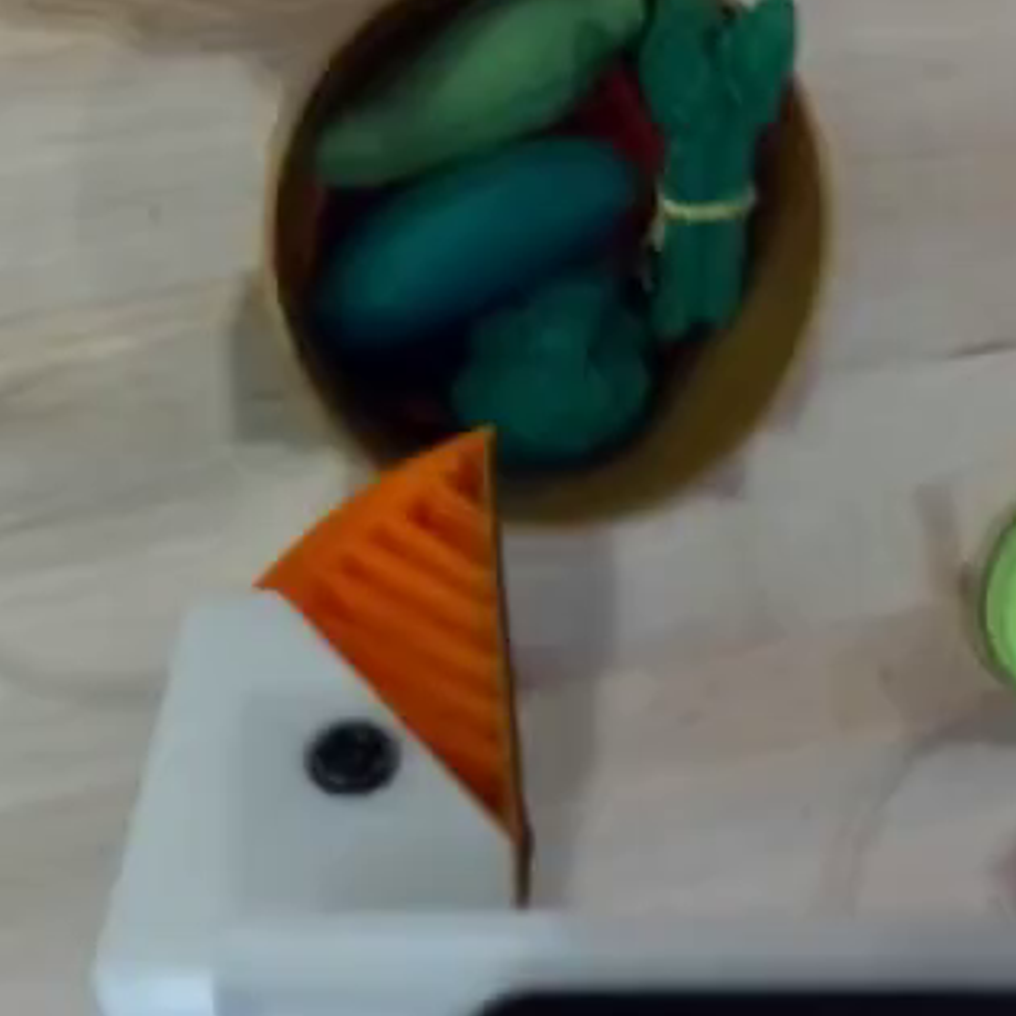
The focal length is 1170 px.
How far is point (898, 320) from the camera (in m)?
0.407
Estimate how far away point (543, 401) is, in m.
0.313
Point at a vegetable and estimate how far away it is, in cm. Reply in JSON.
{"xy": [482, 233], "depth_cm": 29.8}
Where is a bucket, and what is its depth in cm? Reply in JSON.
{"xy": [546, 224], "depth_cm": 30.1}
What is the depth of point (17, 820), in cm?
38.3
